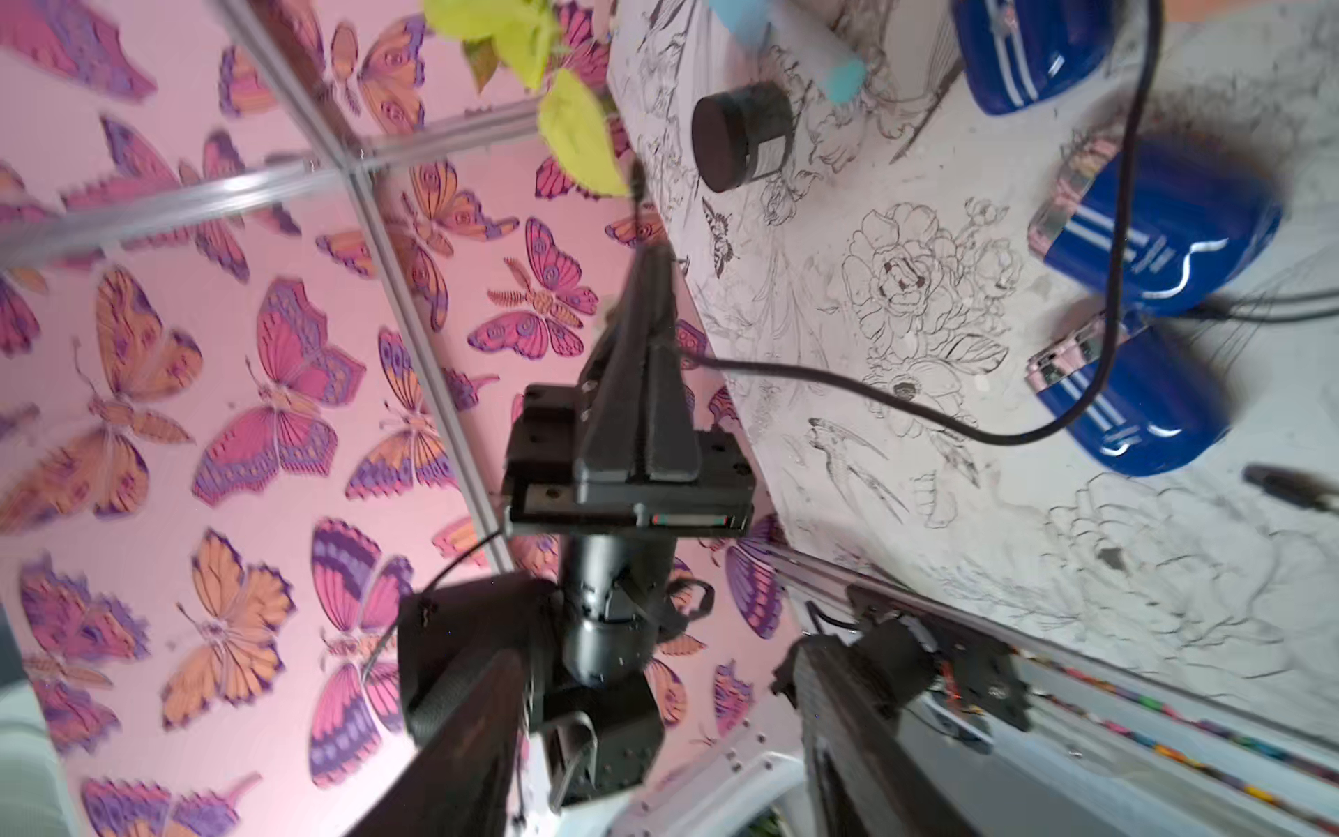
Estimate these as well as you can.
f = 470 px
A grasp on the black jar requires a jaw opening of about 8.3 centimetres.
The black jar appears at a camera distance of 36.9 centimetres.
